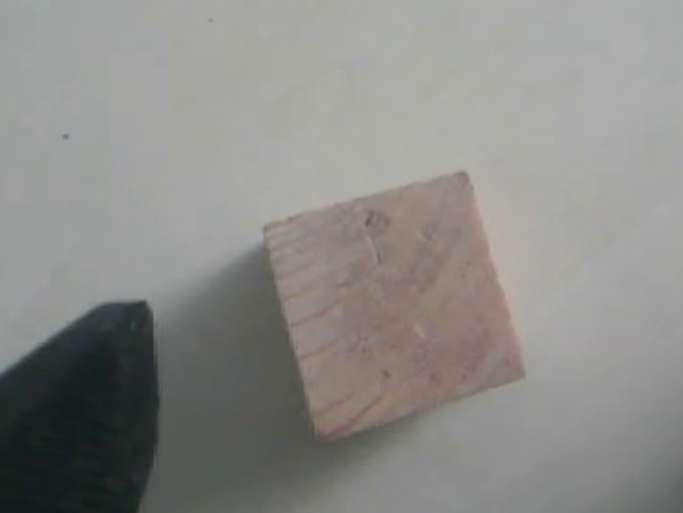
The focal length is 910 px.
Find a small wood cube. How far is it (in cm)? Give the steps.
Position in the image: (395, 312)
Edges: (361, 198), (423, 408)
Span in pixels = sqrt((423 - 361)**2 + (408 - 198)**2) = 219 px
Real span ~ 3.7 cm
Depth = focal length * real span / span in pixels = 910 * 3.7 / 219 = 15.4 cm
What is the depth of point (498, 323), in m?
0.157
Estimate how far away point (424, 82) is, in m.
0.204
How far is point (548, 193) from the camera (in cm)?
20.4
